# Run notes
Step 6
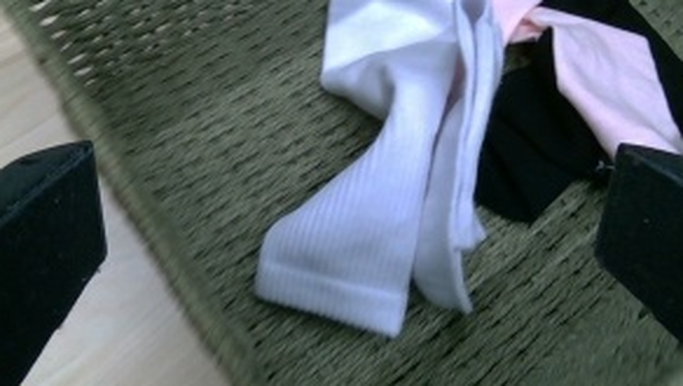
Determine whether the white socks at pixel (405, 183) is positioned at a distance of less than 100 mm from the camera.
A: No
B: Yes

A: No

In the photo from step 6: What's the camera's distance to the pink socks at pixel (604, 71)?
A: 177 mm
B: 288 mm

B: 288 mm

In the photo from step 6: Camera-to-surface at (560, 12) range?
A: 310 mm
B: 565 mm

A: 310 mm

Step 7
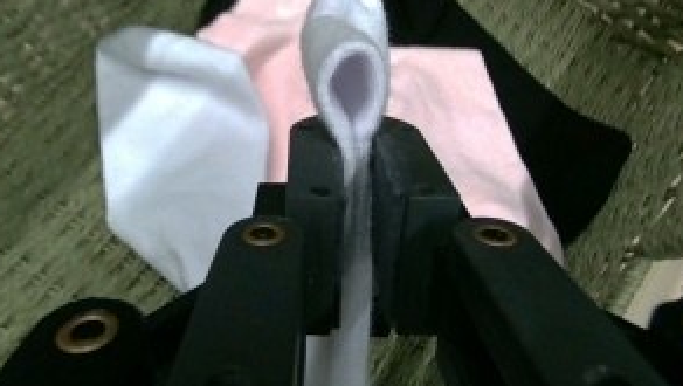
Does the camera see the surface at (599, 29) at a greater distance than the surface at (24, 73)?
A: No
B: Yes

B: Yes

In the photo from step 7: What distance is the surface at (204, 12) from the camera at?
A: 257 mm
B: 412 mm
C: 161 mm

A: 257 mm

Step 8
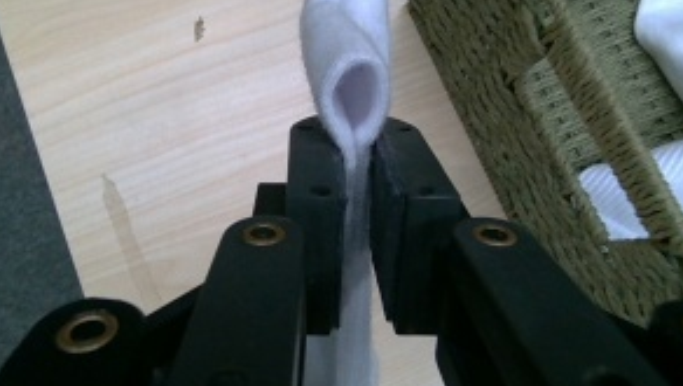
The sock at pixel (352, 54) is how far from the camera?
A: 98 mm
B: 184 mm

A: 98 mm

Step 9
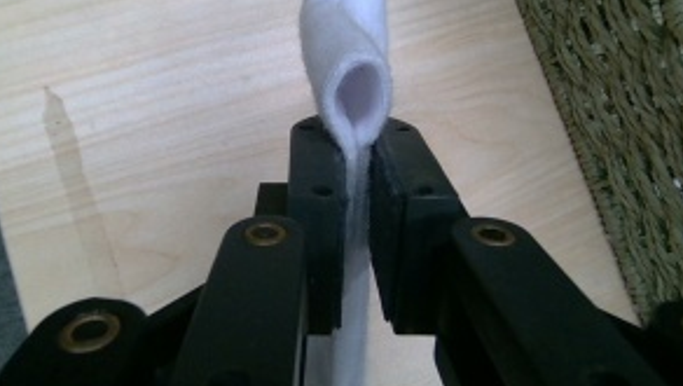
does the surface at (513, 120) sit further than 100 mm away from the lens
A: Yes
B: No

A: Yes

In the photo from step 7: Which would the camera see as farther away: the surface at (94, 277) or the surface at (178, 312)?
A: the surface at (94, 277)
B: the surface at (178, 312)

A: the surface at (94, 277)

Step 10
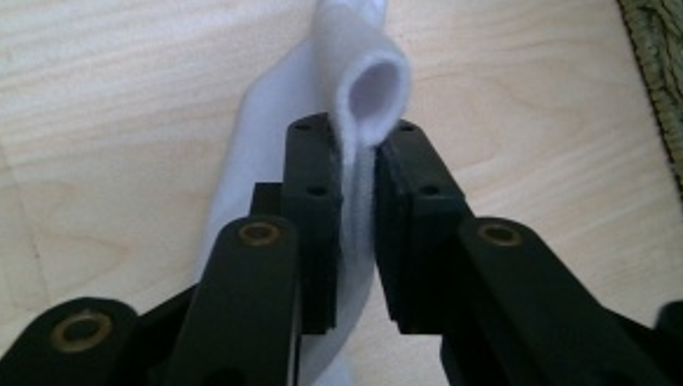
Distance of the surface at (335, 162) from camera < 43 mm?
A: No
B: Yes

A: No

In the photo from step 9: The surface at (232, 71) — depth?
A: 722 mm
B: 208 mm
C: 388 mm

B: 208 mm

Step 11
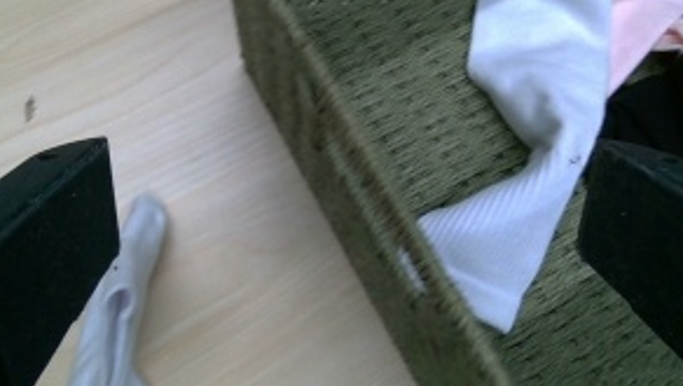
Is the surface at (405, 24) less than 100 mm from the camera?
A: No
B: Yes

A: No

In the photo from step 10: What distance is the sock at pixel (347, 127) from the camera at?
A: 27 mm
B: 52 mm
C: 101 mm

C: 101 mm

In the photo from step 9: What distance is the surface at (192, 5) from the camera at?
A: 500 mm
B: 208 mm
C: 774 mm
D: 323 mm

B: 208 mm

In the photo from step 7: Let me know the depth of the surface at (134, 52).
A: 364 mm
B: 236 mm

B: 236 mm

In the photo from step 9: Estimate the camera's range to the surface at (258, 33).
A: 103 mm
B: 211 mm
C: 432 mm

B: 211 mm

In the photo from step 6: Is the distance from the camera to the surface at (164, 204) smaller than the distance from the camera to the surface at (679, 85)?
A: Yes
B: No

A: Yes

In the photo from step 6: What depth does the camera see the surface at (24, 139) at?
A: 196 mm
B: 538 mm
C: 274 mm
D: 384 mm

C: 274 mm

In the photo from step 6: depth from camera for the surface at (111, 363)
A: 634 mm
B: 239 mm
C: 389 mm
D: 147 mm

B: 239 mm

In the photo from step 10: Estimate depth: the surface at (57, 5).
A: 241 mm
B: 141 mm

B: 141 mm

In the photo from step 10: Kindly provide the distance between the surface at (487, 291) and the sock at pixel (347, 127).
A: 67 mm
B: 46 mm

B: 46 mm

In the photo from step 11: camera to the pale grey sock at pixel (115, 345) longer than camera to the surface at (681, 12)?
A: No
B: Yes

A: No

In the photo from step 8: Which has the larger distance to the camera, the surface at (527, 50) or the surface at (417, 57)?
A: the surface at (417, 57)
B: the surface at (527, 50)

A: the surface at (417, 57)

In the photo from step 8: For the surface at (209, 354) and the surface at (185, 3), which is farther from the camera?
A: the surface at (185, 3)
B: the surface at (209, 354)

A: the surface at (185, 3)

